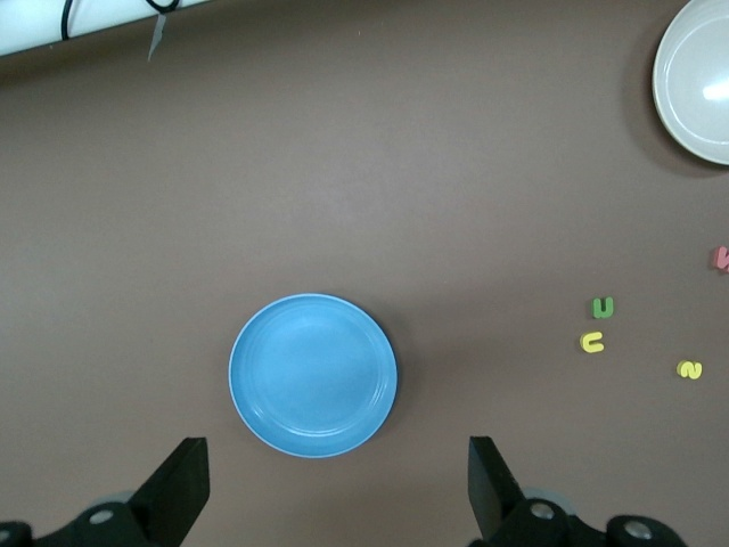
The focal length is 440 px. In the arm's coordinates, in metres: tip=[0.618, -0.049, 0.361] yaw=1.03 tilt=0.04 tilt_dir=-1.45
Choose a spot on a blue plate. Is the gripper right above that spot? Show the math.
Blue plate: pixel (313, 374)
Spot straight below the gripper: (370, 294)
Offset right in the picture ~ -0.070 m
Offset up in the picture ~ -0.096 m
Picture right, in the arm's axes = (cos(yaw), sin(yaw)) = (cos(1.03), sin(1.03)) = (0.515, 0.857)
Picture up, in the arm's axes = (-sin(yaw), cos(yaw)) = (-0.857, 0.515)
Move = offset right * picture right + offset up * picture up = -0.070 * (0.515, 0.857) + (-0.096) * (-0.857, 0.515) = (0.046, -0.109) m
New position = tip + move = (0.618, -0.049) + (0.046, -0.109) = (0.664, -0.158) m
Length of the move = sqrt(0.046**2 + (-0.109)**2) = 0.118 m
Lined up (within 0.02 m)? 0.118 >= 0.02, so no
